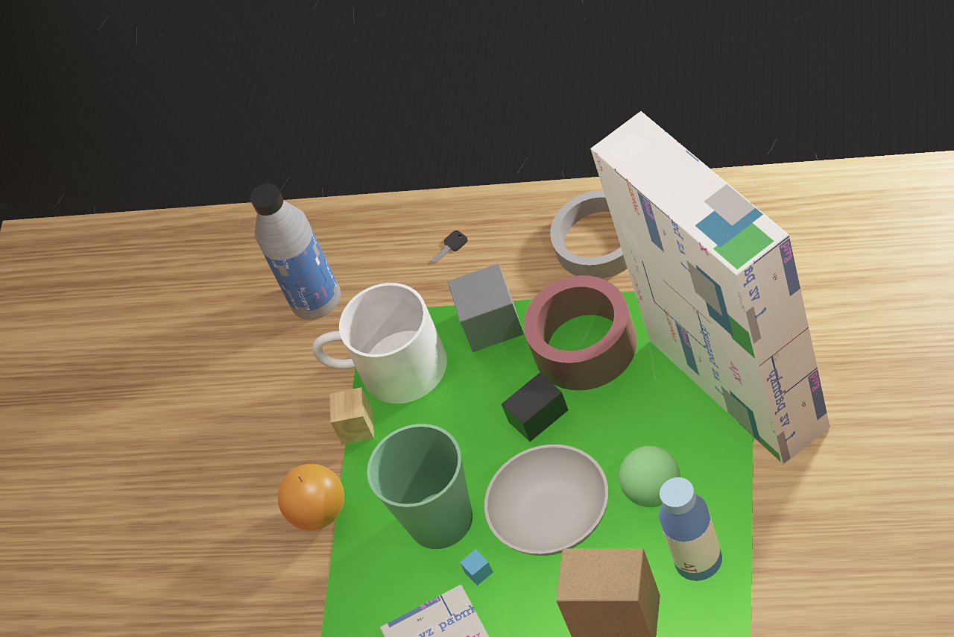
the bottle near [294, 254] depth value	2.33m
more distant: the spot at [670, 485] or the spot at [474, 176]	The spot at [474, 176]
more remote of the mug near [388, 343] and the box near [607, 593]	The mug
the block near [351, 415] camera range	2.28m
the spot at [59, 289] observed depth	2.52m
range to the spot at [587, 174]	3.68m
